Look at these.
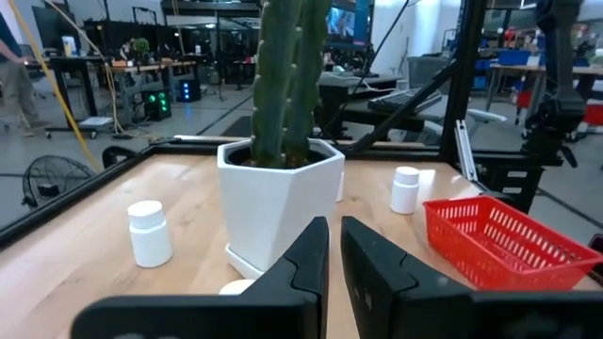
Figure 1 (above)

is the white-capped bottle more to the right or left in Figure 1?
Left
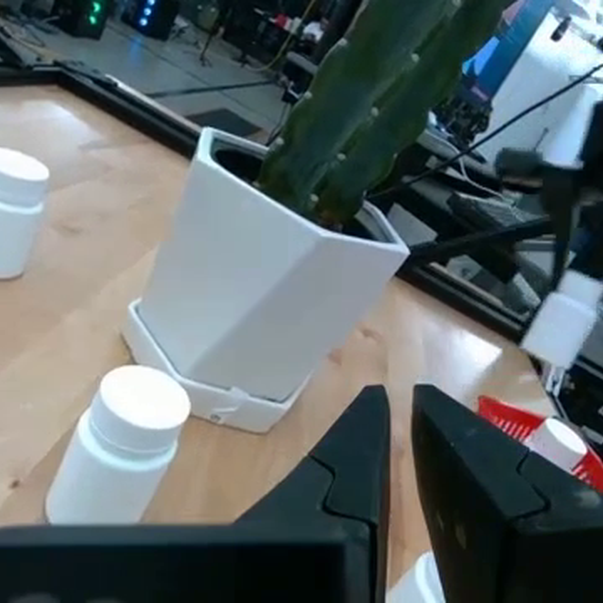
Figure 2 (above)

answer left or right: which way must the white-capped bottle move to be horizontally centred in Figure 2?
Right
